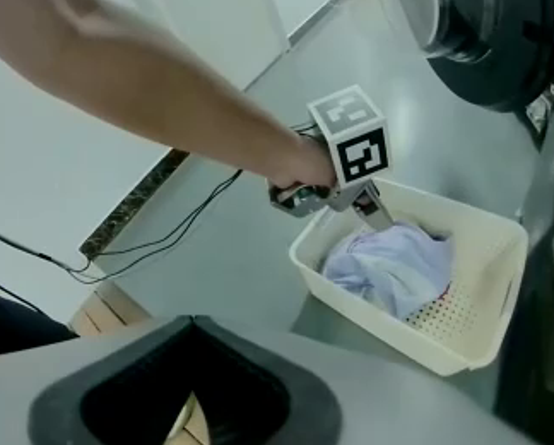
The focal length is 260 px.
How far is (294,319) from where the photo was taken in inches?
22.52

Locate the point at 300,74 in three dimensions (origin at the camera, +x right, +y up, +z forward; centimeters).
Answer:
(17.5, 86.5, 141.6)

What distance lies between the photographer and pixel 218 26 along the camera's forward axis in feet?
3.915

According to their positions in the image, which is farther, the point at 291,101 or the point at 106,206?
the point at 291,101

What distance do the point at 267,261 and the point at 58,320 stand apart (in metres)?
0.885

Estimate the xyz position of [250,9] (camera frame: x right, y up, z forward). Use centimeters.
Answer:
(-9.1, 140.9, 139.0)

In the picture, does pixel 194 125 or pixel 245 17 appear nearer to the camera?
pixel 194 125

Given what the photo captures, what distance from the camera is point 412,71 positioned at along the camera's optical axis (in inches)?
42.69

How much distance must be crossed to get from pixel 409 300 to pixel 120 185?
102.9 cm

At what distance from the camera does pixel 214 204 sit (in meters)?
0.888

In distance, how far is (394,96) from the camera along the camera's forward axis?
100.2cm

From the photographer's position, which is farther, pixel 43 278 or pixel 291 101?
pixel 291 101

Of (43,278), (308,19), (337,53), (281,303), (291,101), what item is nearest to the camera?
(281,303)

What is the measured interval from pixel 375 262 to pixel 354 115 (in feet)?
1.080

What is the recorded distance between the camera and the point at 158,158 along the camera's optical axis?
1042mm

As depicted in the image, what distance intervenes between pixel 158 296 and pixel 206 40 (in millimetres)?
1296

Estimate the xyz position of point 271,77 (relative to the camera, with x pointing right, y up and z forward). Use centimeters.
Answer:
(0.0, 91.6, 151.3)

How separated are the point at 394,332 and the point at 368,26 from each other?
82.77 inches

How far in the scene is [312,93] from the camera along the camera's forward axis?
1.226 m

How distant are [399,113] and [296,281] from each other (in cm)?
73.9

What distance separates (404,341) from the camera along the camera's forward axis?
0.416 meters

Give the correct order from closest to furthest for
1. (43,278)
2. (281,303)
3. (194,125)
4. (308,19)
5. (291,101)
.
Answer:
(194,125) → (281,303) → (43,278) → (291,101) → (308,19)

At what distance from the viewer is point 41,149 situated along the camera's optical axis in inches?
24.08
